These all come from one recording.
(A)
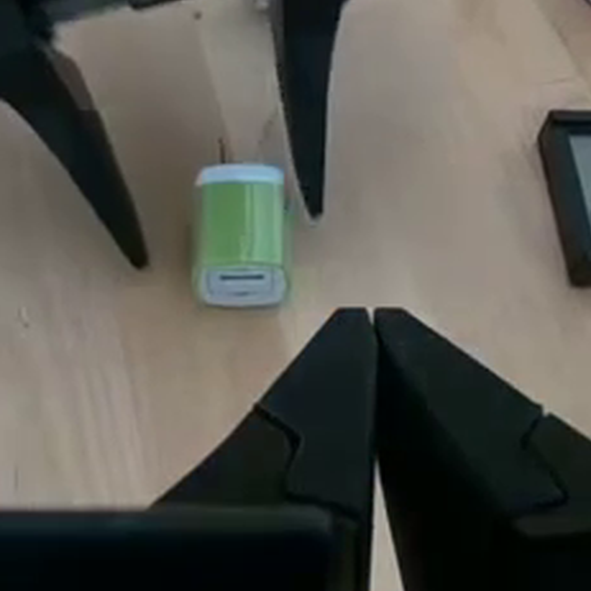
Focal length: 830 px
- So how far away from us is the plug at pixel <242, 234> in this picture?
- 0.239 meters.
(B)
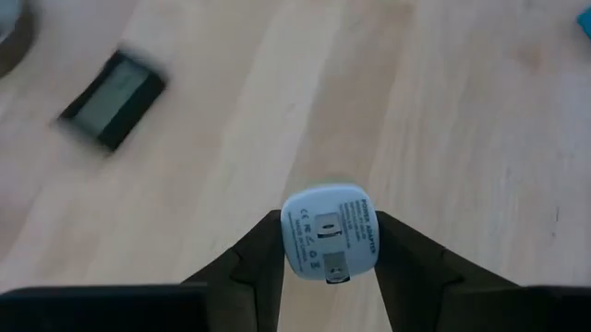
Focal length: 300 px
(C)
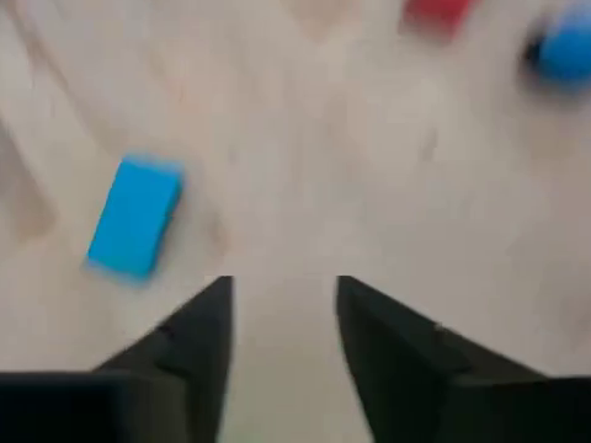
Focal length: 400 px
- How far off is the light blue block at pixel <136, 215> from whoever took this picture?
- 0.215 meters.
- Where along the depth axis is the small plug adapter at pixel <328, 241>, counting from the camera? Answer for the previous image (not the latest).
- 0.085 meters.
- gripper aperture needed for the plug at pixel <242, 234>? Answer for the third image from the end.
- 0.027 meters.
